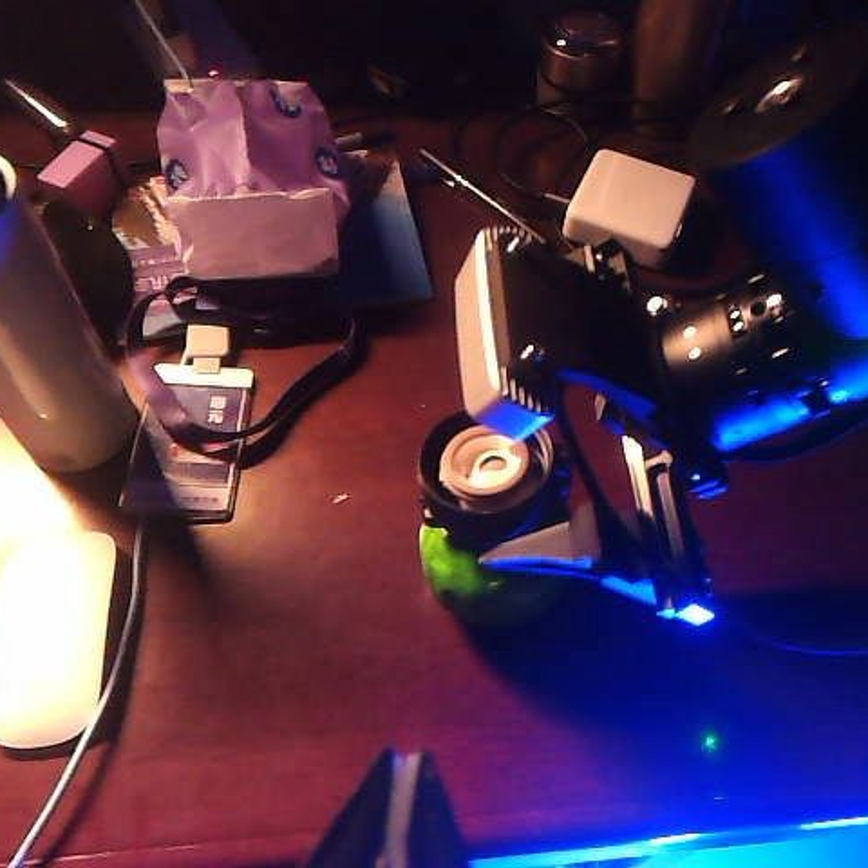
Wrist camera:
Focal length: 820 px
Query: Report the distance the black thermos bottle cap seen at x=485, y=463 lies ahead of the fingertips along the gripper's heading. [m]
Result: 0.253 metres
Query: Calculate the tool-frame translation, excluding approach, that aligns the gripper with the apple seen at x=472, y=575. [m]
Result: 0.002 metres to the right / 0.167 metres down
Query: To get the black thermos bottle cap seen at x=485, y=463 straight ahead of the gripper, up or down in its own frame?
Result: Down
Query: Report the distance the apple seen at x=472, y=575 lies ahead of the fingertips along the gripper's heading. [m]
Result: 0.244 metres
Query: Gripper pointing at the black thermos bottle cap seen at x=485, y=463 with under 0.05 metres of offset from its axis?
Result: Nope
